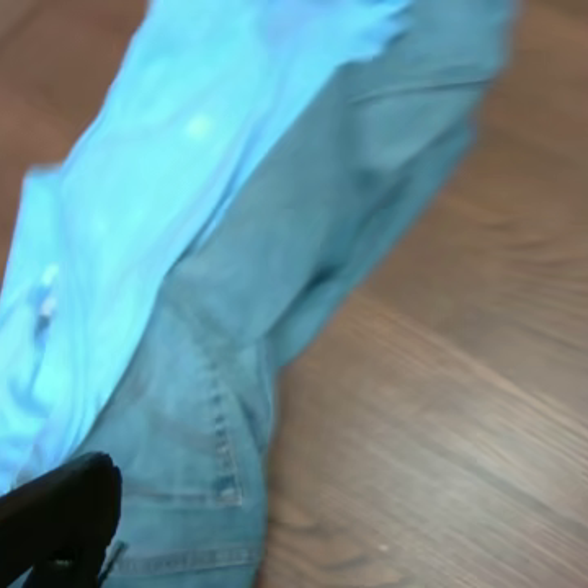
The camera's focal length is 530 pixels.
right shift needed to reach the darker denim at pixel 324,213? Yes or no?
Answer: No.
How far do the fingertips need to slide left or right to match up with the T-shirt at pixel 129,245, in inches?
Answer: Looks like 6.6 inches to the left.
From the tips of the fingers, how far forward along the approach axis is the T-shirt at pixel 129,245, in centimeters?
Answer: 26.8 centimeters or so.
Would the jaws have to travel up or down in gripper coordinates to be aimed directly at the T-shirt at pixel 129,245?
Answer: For pointing at the T-shirt at pixel 129,245, the required vertical shift in gripper coordinates is down.
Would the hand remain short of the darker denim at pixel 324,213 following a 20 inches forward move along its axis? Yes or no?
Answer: No.
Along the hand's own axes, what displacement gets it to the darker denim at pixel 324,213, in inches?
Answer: Go 1.3 inches to the left, 1.3 inches down and 10.5 inches forward.
